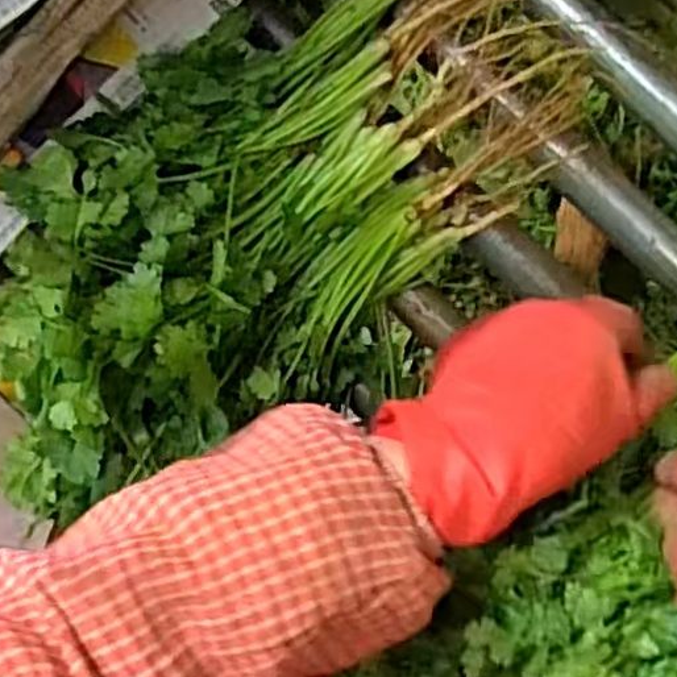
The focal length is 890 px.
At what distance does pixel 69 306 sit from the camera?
0.355 m

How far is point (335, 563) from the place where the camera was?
10.99 inches

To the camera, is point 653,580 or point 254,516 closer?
point 254,516

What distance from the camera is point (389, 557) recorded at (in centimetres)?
28.4

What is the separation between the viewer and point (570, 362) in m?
0.335

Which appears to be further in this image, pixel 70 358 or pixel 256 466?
pixel 70 358

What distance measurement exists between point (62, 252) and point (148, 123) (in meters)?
0.067

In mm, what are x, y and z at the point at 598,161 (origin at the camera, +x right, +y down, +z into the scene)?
(118, -80, 414)

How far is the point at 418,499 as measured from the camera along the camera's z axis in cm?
30.4

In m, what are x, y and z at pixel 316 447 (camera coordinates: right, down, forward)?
(-0.007, 0.037, 0.299)

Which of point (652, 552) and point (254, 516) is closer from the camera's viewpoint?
point (254, 516)

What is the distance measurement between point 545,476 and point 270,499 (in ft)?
0.335

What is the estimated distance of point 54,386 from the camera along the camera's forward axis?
36.6 centimetres

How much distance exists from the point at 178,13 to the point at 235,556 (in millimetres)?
250

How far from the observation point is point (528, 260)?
0.416 meters

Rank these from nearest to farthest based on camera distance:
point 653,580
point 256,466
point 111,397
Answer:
point 256,466 < point 653,580 < point 111,397

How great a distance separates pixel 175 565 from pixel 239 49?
23.3cm

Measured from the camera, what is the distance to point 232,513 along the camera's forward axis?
282 millimetres

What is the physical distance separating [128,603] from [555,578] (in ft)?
0.556

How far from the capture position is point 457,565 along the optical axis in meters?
0.367

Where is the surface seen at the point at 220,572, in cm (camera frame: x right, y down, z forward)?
(-3.7, 7.3, 27.4)

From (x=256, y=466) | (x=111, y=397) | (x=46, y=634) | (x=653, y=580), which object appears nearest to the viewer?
(x=46, y=634)

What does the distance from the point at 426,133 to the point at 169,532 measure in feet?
0.665
